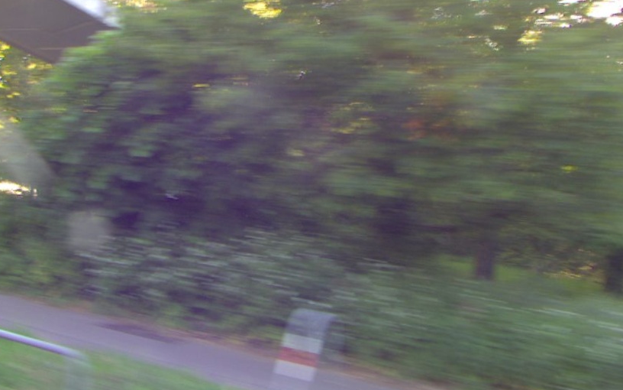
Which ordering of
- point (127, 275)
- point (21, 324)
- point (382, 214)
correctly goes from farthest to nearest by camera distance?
point (382, 214), point (127, 275), point (21, 324)

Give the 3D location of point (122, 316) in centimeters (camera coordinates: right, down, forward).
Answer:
(-269, 169, 1049)

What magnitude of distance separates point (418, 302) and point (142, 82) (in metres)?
4.49

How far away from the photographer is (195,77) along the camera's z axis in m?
11.1

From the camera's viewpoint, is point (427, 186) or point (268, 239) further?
point (268, 239)

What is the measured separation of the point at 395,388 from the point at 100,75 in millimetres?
5685

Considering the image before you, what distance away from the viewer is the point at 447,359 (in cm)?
922

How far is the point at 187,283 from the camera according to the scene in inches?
401

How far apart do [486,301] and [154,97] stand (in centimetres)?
500

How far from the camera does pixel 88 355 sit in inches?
296

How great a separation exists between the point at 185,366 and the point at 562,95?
4348 millimetres

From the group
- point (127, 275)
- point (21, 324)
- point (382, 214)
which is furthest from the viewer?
point (382, 214)

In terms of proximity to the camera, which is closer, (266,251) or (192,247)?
(266,251)

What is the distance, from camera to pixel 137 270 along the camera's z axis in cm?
1035

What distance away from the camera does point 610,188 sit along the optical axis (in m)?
8.26

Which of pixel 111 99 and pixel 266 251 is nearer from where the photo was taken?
pixel 266 251

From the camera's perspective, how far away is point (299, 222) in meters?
12.5

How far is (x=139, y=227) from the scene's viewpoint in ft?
36.1

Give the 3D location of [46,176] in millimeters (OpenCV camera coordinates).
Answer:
(-4422, -315, 12134)

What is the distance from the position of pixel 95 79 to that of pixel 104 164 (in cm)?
122

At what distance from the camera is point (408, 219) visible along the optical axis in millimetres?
10772

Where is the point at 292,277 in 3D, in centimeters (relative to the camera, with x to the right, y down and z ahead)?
(-26, 102, 981)

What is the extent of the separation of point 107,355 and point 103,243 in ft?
11.2
